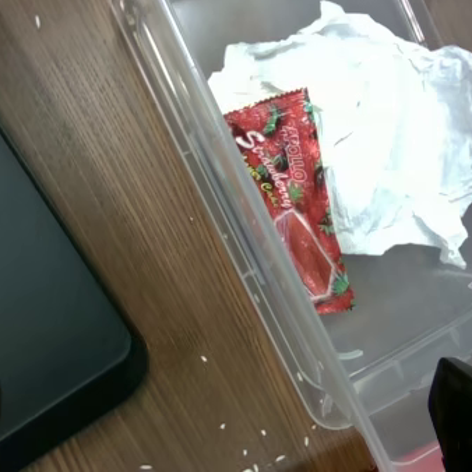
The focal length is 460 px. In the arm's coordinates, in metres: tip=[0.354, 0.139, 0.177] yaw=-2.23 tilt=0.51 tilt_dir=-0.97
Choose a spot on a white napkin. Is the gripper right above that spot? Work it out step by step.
White napkin: at (423, 118)
Where the gripper would land: (160, 283)
Offset right in the image: about 0.163 m
Offset up in the image: about 0.106 m
Image right, in the arm's axes = (cos(yaw), sin(yaw)) = (cos(-2.23), sin(-2.23)) = (-0.612, -0.790)
Image up, in the arm's axes = (-sin(yaw), cos(yaw)) = (0.790, -0.612)
Move = offset right * image right + offset up * image up = 0.163 * (-0.612, -0.790) + 0.106 * (0.790, -0.612) = (-0.016, -0.194) m
New position = tip + move = (0.354, 0.139) + (-0.016, -0.194) = (0.338, -0.055) m
Length of the move = sqrt((-0.016)^2 + (-0.194)^2) = 0.195 m
Lined up (within 0.02 m)? 0.195 >= 0.02, so no
